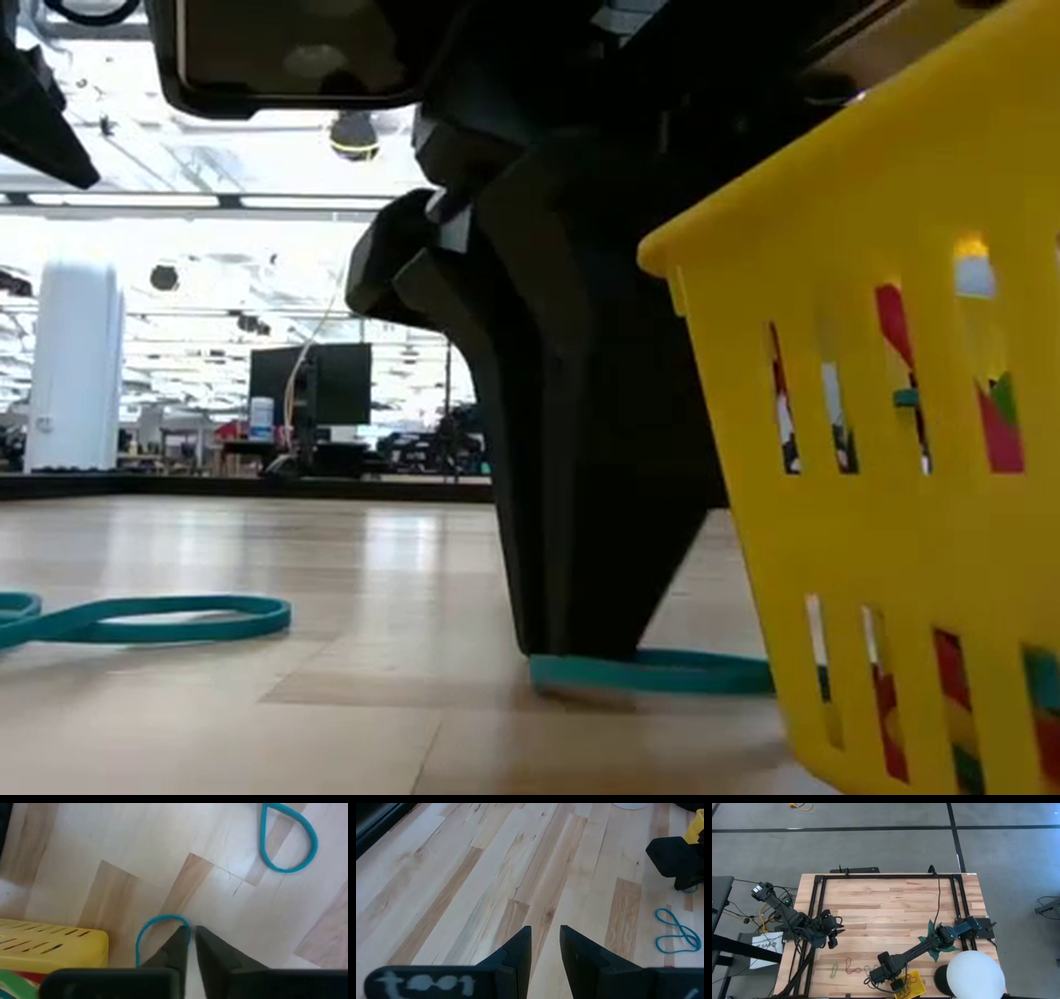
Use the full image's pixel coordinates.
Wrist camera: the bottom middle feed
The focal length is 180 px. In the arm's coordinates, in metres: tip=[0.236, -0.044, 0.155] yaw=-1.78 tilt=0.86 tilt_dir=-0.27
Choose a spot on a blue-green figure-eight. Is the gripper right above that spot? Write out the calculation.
Blue-green figure-eight: pixel (679, 926)
Going straight down, the gripper lands at: (531, 972)
Error right in the image: about 0.243 m
Error up in the image: about 0.069 m
Image right, in the arm's axes = (cos(yaw), sin(yaw)) = (cos(-1.78), sin(-1.78)) = (-0.208, -0.978)
Image up, in the arm's axes = (-sin(yaw), cos(yaw)) = (0.978, -0.208)
Move = error right * image right + error up * image up = 0.243 * (-0.208, -0.978) + 0.069 * (0.978, -0.208) = (0.017, -0.252) m
Goal = tip + move = (0.236, -0.044) + (0.017, -0.252) = (0.253, -0.296) m
Length of the move = sqrt(0.017^2 + (-0.252)^2) = 0.253 m
Lined up (within 0.02 m)? 0.253 >= 0.02, so no
